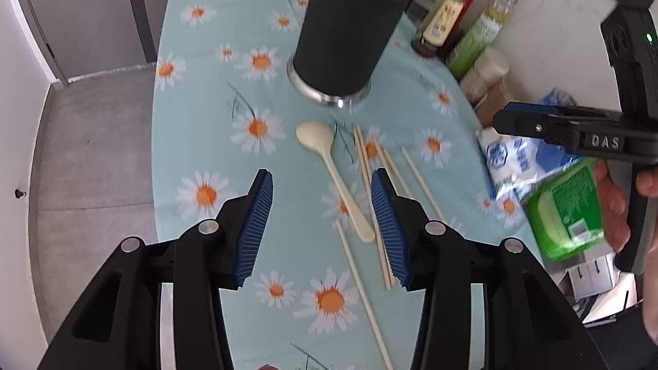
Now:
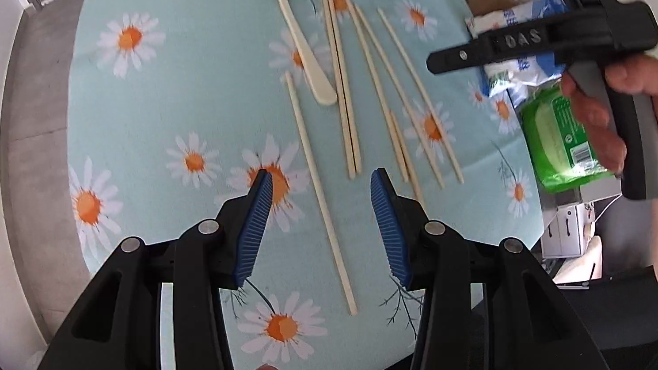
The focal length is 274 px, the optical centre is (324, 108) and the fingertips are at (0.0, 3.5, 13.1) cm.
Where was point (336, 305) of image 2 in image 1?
out of view
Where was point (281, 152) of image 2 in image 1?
[338, 278]
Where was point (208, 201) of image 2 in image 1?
[288, 316]
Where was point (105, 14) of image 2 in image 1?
[177, 169]
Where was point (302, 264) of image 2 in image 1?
[355, 348]
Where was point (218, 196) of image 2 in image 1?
[295, 310]
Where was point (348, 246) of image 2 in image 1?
[386, 333]
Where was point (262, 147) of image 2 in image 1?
[324, 276]
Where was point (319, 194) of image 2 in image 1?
[366, 302]
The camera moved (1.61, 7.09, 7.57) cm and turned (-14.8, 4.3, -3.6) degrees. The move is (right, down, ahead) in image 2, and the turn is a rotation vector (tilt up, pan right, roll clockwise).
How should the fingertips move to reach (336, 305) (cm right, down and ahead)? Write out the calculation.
Same point in image 1: out of view, so can't triangulate
Estimated depth ≈ 15.8 cm
Right of the camera ≈ 0.8 cm
Down from the camera ≈ 14.1 cm
Offset = (right, down, depth) - fingertips = (0.8, 14.1, 15.8) - (0.0, 3.5, 13.1) = (0.8, 10.6, 2.7) cm
Between the fingers? no
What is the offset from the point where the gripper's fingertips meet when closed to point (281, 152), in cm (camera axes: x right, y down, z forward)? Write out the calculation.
Same point in image 1: (338, 278)
Lens distortion: too large to triangulate
Estimated depth ≈ 18.7 cm
Right of the camera = (x - centre x) * depth / focal length = (281 - 324) * 18.7 / 274 = -2.9 cm
Down from the camera = (y - centre y) * depth / focal length = (152 - 108) * 18.7 / 274 = 3.0 cm
Offset = (right, down, depth) - fingertips = (-2.9, 3.0, 18.7) - (0.0, 3.5, 13.1) = (-2.9, -0.5, 5.6) cm
Between the fingers? no
